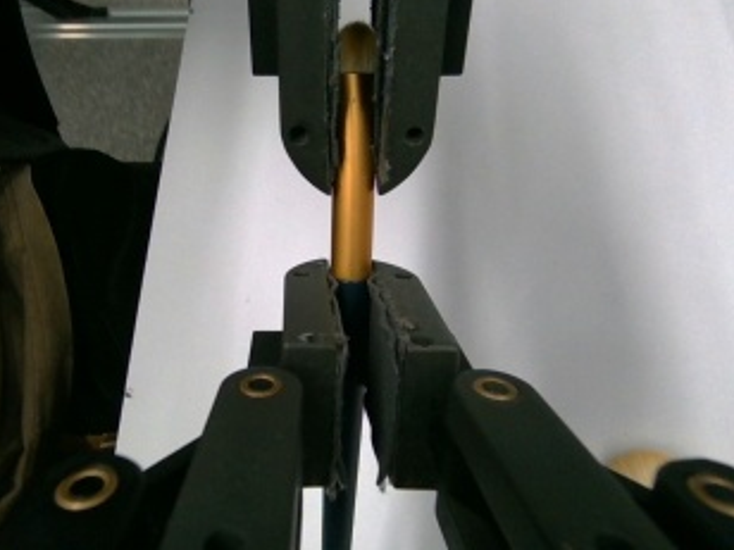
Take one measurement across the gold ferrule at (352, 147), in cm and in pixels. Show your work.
Actual size ≈ 3.3 cm
Opposite edges: (352, 75), (352, 279)
Size in the image = 279 − 75 = 204 px
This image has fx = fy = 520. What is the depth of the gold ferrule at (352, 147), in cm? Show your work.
Depth = focal length × actual size / size in the image = 520 × 3.3 / 204 = 8.4 cm
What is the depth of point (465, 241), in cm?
21.5
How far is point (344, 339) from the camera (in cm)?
6.7
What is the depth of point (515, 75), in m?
0.248
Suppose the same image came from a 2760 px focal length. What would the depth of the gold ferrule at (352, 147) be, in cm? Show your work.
Depth = focal length × actual size / size in the image = 2760 × 3.3 / 204 = 44.6 cm
